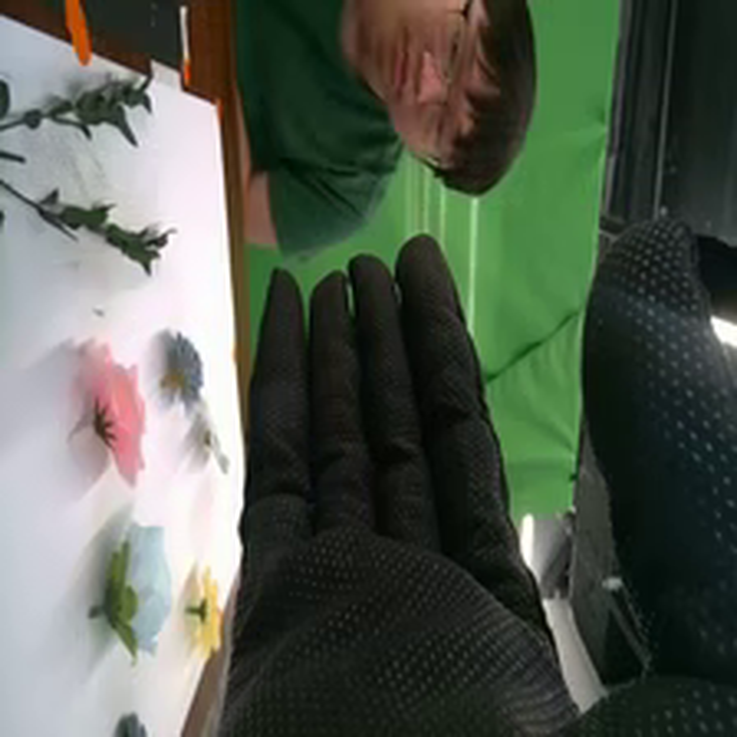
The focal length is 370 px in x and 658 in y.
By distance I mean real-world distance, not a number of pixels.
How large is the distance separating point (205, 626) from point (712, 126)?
271.7cm

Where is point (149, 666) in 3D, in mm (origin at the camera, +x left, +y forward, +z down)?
(162, 268, 123)

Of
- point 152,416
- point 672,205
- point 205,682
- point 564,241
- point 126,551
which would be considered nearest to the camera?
point 126,551

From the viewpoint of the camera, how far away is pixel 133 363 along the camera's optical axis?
9.92 inches

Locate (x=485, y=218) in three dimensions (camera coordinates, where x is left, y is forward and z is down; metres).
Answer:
(-0.415, 1.360, -0.304)

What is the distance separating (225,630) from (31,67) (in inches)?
12.61

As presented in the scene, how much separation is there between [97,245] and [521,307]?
140.7cm

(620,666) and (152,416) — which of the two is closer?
(152,416)

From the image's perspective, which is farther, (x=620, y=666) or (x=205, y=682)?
(x=620, y=666)

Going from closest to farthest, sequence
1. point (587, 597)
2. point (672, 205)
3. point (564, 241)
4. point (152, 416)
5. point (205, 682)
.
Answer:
point (152, 416), point (205, 682), point (564, 241), point (672, 205), point (587, 597)

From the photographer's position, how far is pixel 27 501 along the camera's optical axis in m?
0.176

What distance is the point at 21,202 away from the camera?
174 mm

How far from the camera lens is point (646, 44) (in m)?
2.333

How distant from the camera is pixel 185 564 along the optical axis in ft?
1.047

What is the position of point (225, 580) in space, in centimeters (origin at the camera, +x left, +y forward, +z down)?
(15.7, 39.7, 13.0)

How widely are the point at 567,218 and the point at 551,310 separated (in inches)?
7.79

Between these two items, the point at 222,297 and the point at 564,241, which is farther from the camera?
the point at 564,241

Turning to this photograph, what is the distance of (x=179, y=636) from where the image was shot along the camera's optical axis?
0.308 metres

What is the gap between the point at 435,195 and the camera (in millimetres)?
1350

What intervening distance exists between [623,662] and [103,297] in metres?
3.198

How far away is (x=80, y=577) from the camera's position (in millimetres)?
207

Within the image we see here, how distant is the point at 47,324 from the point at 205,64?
0.761 ft

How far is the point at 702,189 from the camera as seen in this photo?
6.599 feet
